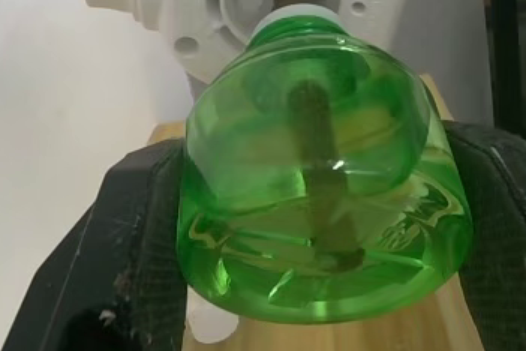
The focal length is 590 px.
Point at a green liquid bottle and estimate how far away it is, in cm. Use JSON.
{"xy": [324, 213], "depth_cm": 8.3}
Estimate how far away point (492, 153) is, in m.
0.083
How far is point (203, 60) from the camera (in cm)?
13.6
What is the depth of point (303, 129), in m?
0.086
